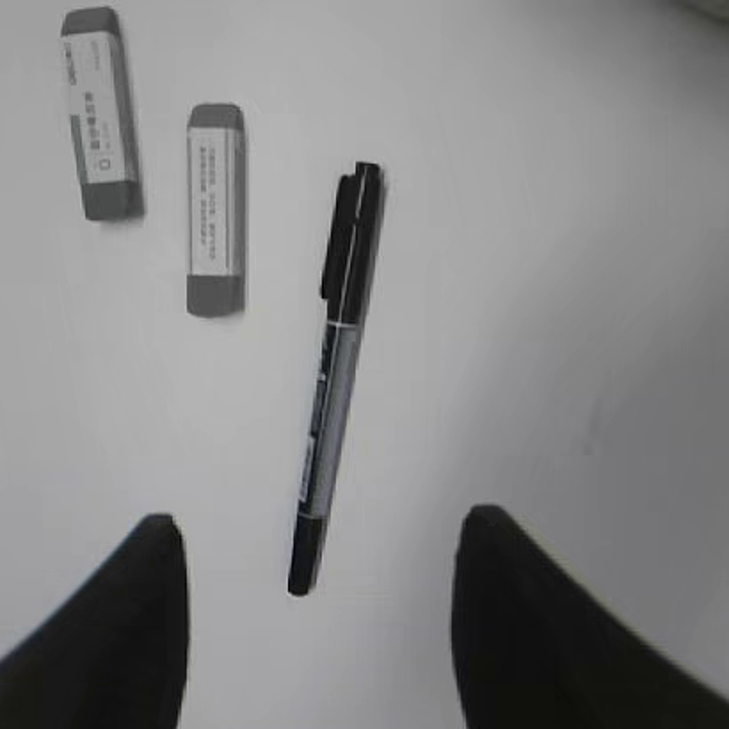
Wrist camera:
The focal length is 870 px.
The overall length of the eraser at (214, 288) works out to 0.07 m.
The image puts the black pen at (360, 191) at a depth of 0.26 m.
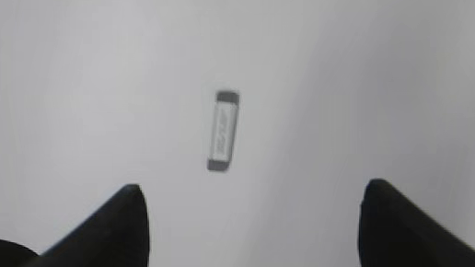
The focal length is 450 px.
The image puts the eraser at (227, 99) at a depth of 0.33 m.
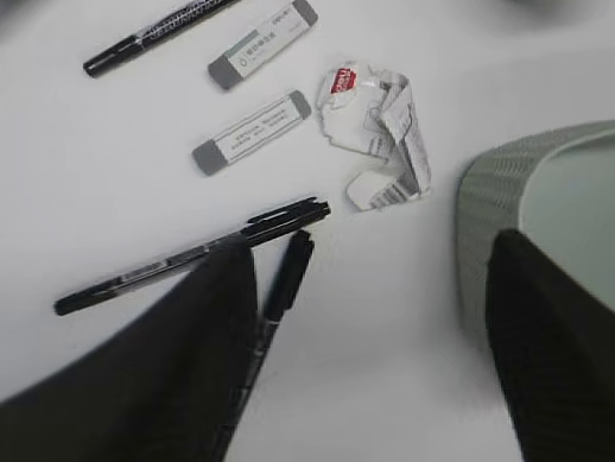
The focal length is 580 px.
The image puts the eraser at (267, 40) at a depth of 0.30 m.
